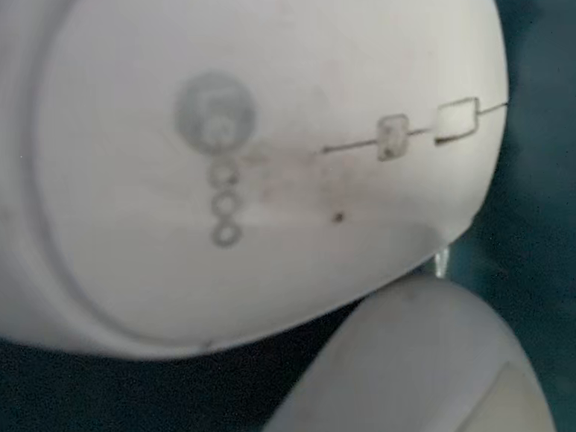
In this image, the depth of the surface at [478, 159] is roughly 9.2 cm.
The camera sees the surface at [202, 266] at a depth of 6.7 cm.
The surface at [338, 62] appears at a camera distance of 6.6 cm.
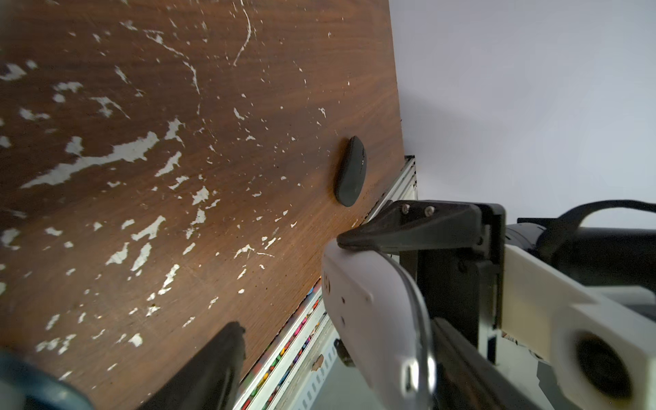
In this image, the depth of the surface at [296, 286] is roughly 29.1 cm.
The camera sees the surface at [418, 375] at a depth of 6.4 cm.
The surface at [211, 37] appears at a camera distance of 19.1 cm.
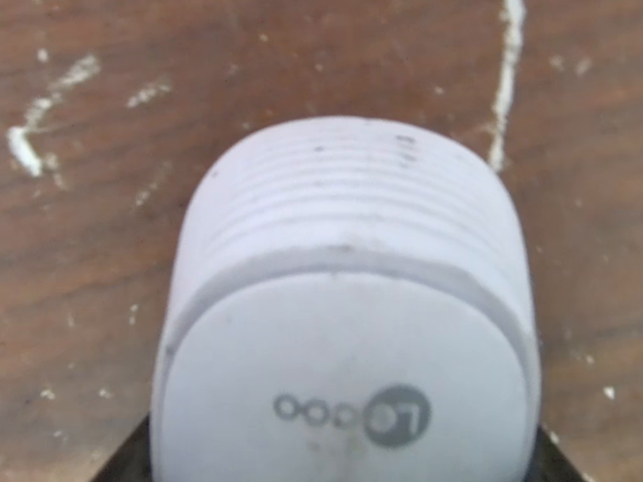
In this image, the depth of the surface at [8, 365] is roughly 9.6 cm.
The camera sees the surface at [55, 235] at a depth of 8.7 cm.
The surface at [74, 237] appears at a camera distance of 8.7 cm.
